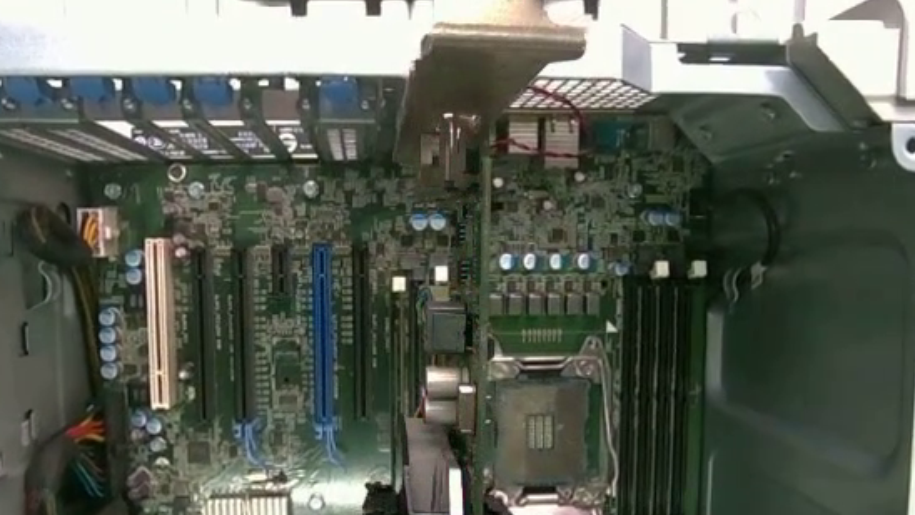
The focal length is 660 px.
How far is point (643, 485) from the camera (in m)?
0.36
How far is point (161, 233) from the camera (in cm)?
33.6
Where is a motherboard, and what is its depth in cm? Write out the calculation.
Pixel: (296, 308)
Edges: (102, 370), (696, 339)
Apparent size = √((696 - 102)² + (370 - 339)²) = 595 px
Physical size ≈ 31.3 cm
Depth = focal length · physical size / apparent size = 660 · 31.3 / 595 = 34.7 cm
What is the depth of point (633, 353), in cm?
35.4
